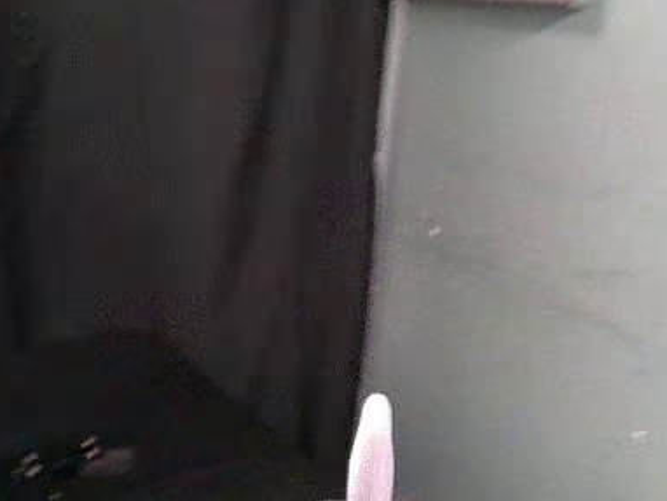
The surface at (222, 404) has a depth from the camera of 32 inches.
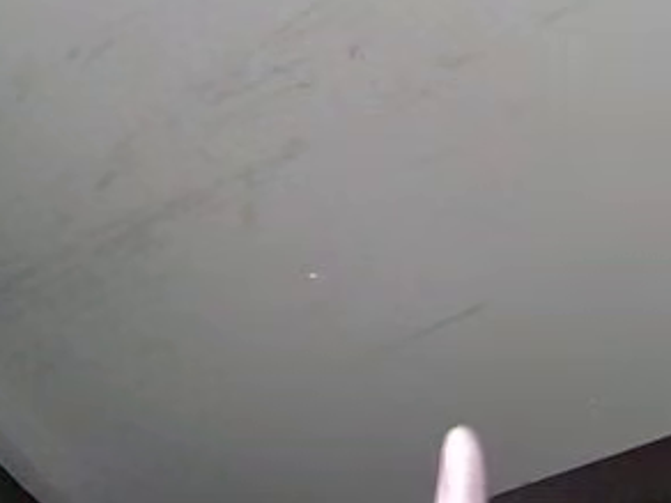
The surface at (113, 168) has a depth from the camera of 30 inches.
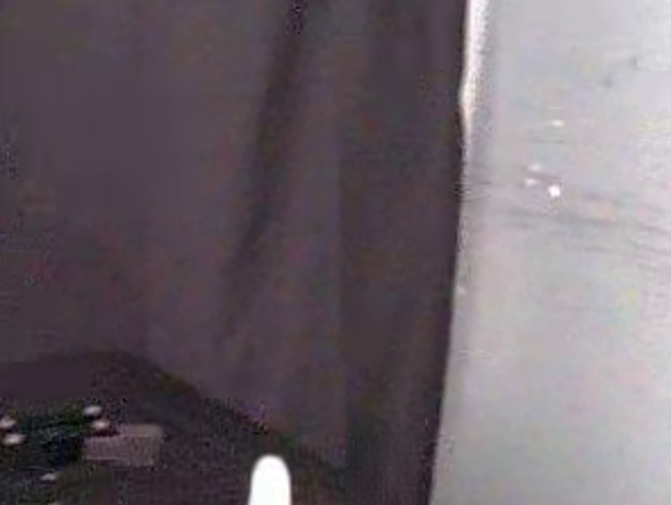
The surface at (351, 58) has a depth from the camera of 34 inches.
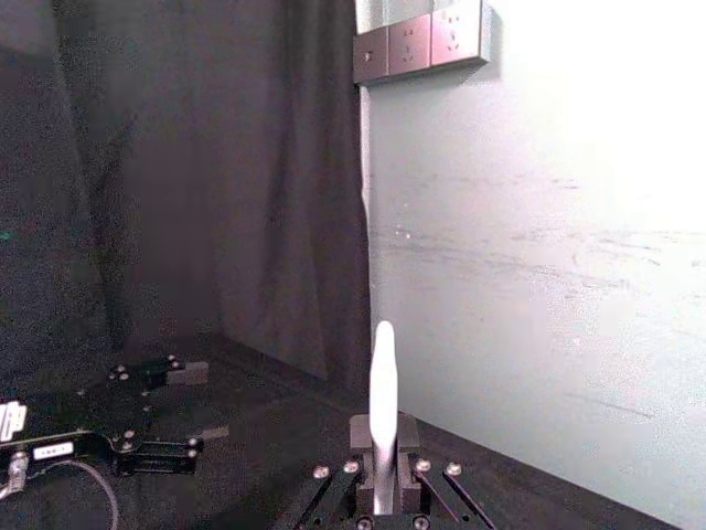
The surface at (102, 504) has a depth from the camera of 15 inches.
